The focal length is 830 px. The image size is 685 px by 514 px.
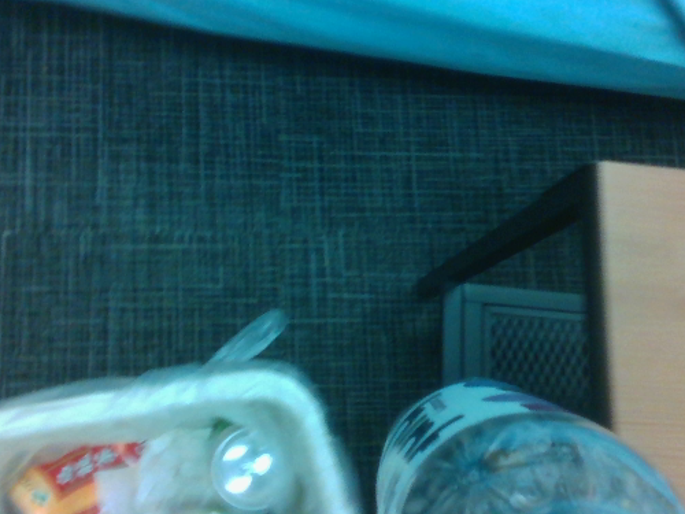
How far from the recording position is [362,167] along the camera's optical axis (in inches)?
34.94

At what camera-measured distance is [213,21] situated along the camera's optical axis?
776 millimetres

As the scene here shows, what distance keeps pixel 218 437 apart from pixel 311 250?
1.246ft

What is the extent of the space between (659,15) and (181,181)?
1.580ft

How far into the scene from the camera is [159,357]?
82.9 cm

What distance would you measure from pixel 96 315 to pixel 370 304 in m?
0.273

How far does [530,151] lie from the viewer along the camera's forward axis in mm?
914

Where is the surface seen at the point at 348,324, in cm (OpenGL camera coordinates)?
(0.6, -6.9, -85.9)

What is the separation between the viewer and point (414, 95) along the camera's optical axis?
35.73 inches

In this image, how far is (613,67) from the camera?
0.747 m

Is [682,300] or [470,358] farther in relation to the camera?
[470,358]

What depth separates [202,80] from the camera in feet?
2.891

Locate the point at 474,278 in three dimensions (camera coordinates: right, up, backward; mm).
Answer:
(139, -23, -874)

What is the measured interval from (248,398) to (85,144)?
0.479 m

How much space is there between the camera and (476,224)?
0.894 meters

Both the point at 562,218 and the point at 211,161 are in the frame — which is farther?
the point at 211,161

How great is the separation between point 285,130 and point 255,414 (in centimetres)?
45.8

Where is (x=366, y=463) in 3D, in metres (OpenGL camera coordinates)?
(0.024, -0.206, -0.841)

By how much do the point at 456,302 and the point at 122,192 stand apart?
1.175 ft

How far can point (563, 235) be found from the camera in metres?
0.902

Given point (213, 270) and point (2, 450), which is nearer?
point (2, 450)
